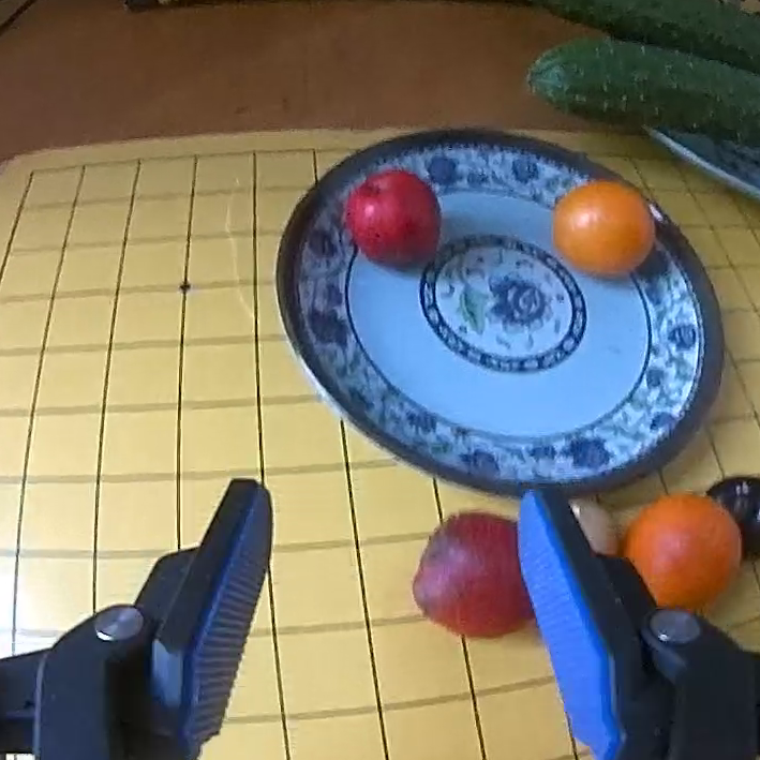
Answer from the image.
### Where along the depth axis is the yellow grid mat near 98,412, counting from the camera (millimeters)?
Around 180 mm.

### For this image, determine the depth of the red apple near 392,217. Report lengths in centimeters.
19.8 cm, roughly.

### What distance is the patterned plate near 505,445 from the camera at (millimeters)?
182 mm or so.

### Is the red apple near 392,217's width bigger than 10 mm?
Yes

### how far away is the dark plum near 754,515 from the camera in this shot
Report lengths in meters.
It's roughly 0.153 m from the lens.

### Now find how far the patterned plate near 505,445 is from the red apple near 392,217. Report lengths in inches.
3.0 in

